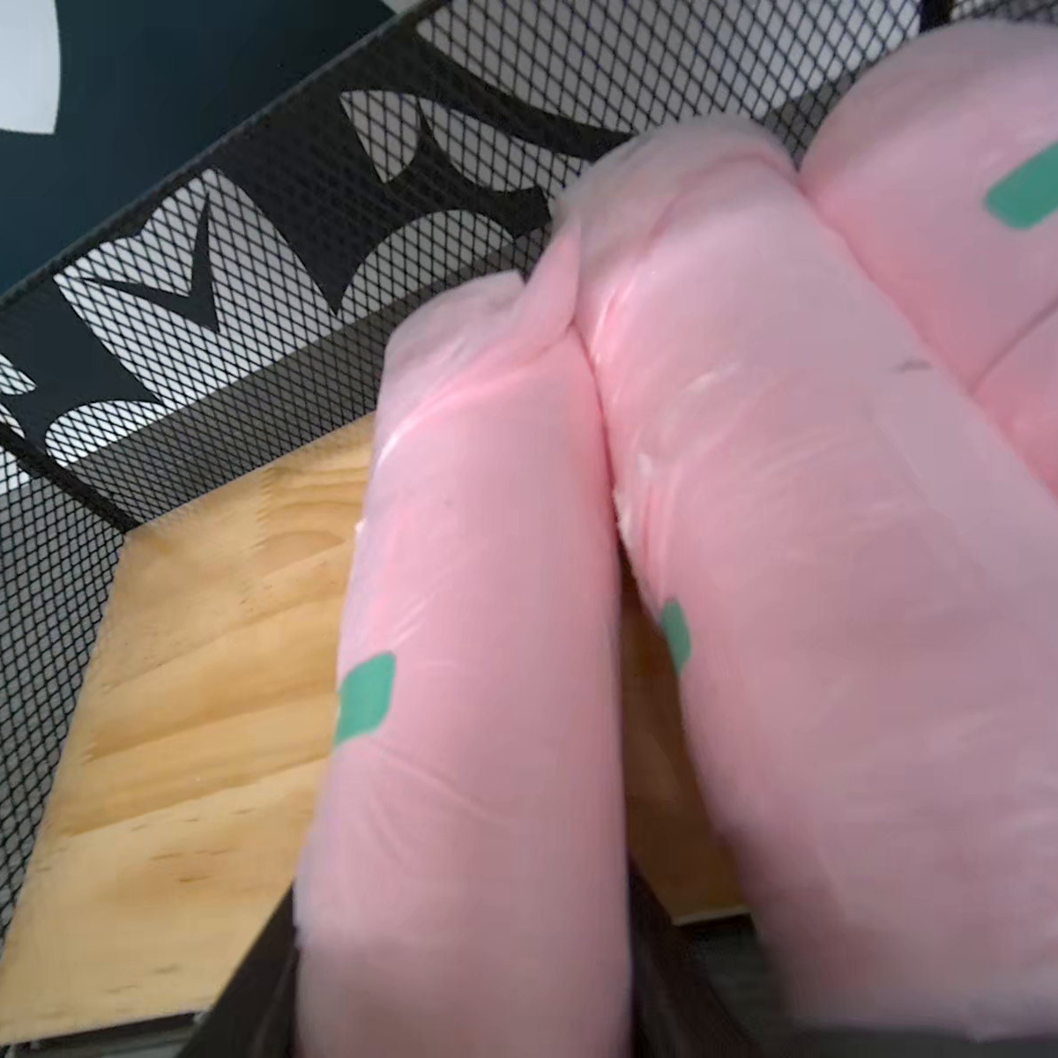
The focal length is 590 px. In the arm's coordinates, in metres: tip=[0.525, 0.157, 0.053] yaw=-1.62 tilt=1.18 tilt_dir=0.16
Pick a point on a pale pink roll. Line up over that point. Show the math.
Pale pink roll: pixel (1024, 839)
Going straight down, the gripper lands at: (483, 872)
Gap right in the image ≈ 0.064 m
Gap up in the image ≈ -0.006 m (measured parallel to the ground, though from here the point appears above the landing spot)
Image right, in the arm's axes = (cos(yaw), sin(yaw)) = (cos(-1.62), sin(-1.62)) = (-0.049, -0.999)
Image up, in the arm's axes = (-sin(yaw), cos(yaw)) = (0.999, -0.049)
Move = gap right × image right + gap up × image up = 0.064 × (-0.049, -0.999) + (-0.006) × (0.999, -0.049) = (-0.009, -0.064) m
Goal = tip + move = (0.525, 0.157) + (-0.009, -0.064) = (0.516, 0.093) m
Length of the move = √((-0.009)² + (-0.064)²) = 0.065 m
Lined up before moving (within 0.02 m)? 0.065 ≥ 0.02, so no
